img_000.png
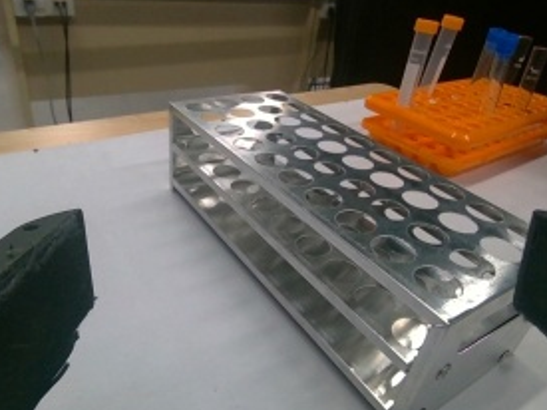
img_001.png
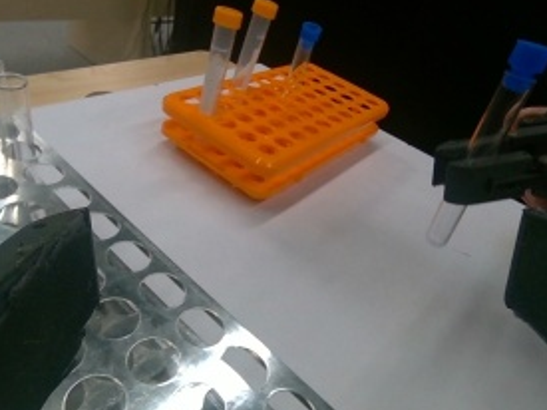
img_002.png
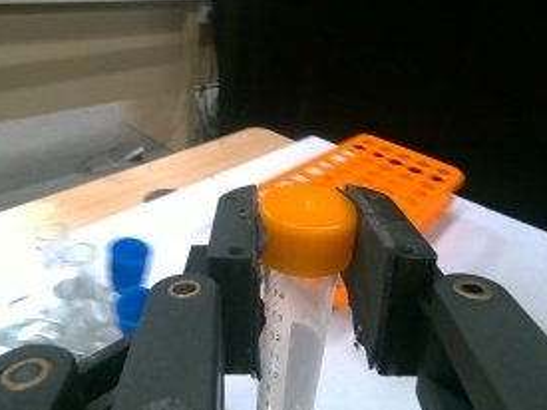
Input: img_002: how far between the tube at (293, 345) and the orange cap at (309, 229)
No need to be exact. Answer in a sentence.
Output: The estimated distance from the orange cap at (309, 229) to the tube at (293, 345) is 4 cm.
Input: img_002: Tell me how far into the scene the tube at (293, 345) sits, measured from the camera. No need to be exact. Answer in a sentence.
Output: The tube at (293, 345) lies at roughly 12 cm from the camera.
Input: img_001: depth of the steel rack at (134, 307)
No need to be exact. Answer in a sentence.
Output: The distance from the camera to the steel rack at (134, 307) is 17 cm.
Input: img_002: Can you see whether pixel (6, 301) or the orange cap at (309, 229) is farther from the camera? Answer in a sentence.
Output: When pixel (6, 301) and the orange cap at (309, 229) are compared by camera distance, the farther is pixel (6, 301).
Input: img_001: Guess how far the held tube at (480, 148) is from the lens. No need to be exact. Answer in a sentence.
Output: Looking through the camera, the held tube at (480, 148) is about 23 cm away.
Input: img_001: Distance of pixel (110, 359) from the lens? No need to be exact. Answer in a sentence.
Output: The z-distance from the camera to pixel (110, 359) is 15 cm.
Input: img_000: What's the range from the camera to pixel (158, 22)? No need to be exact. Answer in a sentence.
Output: The range from the camera to pixel (158, 22) is 154 cm.
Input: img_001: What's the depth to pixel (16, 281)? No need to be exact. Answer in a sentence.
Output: The photo places pixel (16, 281) at a depth of 6 cm.
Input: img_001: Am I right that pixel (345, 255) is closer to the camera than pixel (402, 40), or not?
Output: Yes.
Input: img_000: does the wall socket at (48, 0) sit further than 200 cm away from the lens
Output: No.
